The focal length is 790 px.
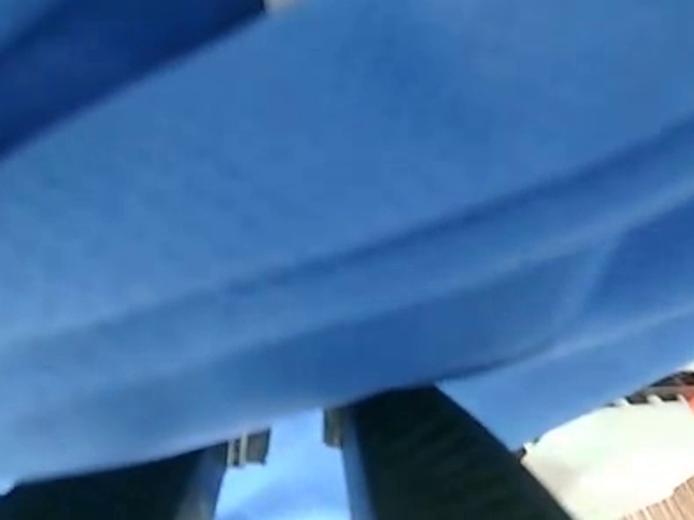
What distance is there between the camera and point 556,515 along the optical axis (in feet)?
0.296

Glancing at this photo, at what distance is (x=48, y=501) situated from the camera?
0.302ft

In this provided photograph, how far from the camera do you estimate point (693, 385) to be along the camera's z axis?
9.30 inches

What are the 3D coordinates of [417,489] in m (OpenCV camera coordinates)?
(0.008, 0.027, 0.095)

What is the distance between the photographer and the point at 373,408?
0.369 ft

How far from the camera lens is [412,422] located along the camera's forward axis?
109 millimetres

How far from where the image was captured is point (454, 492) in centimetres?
9.4

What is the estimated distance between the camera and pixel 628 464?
0.198 m

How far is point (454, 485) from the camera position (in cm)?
9.5

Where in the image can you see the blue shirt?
(296, 166)
